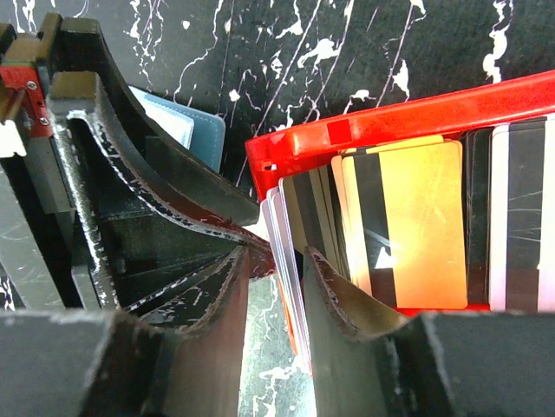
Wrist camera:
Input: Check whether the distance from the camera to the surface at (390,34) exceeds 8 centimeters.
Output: yes
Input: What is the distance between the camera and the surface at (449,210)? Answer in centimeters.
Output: Approximately 15.9 centimeters.
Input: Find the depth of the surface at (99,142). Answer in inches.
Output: It's 3.1 inches away.
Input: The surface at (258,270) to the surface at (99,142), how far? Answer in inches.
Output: I'd say 3.9 inches.
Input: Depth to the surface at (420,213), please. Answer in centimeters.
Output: That's 16.3 centimeters.
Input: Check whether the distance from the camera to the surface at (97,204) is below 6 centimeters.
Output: no
